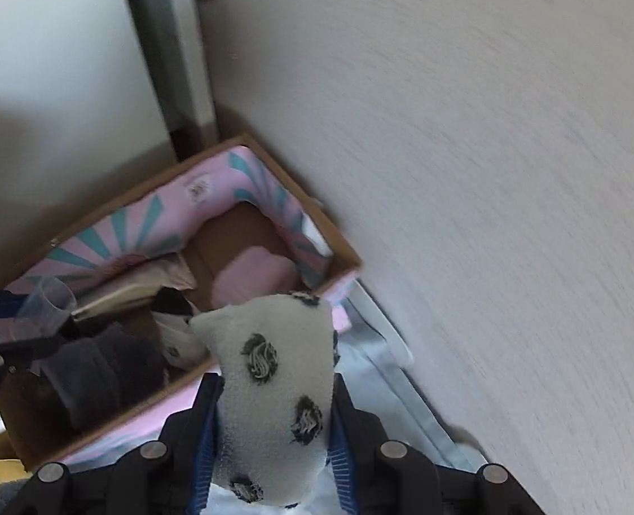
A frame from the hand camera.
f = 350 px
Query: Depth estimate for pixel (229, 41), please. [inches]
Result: 9.5 in
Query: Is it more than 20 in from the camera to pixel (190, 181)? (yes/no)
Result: no
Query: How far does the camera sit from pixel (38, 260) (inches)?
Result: 9.2 in
